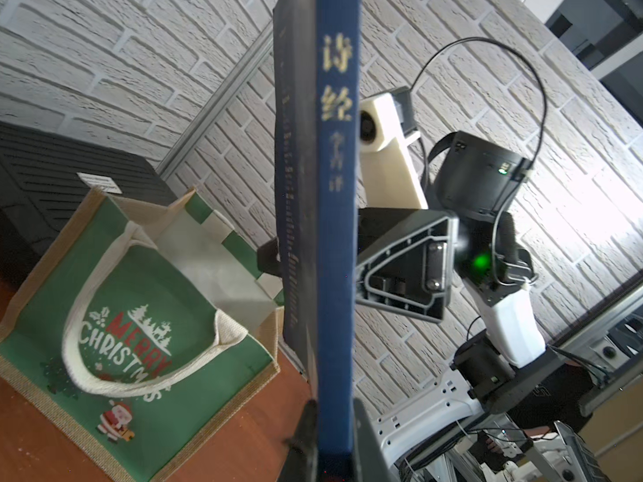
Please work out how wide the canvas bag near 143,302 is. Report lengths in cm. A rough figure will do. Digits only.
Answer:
25
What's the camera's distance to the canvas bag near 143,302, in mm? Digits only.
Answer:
308
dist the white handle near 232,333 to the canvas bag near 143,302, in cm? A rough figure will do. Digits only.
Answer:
10
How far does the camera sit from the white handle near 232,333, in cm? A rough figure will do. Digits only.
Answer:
30
